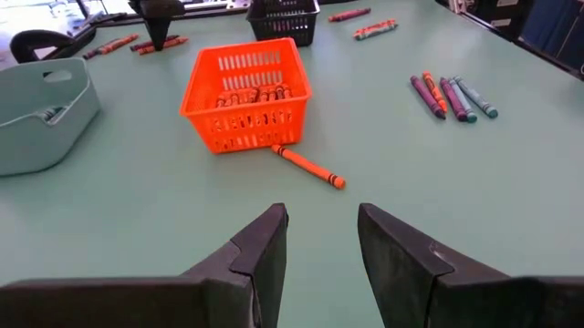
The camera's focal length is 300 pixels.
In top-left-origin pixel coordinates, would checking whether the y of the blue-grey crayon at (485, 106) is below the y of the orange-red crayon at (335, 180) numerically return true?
Yes.
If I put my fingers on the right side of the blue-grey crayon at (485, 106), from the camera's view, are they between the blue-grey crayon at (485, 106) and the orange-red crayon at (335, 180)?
No.
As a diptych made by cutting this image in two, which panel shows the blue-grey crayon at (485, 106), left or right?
Right.
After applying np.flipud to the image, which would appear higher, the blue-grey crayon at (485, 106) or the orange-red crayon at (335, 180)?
The orange-red crayon.
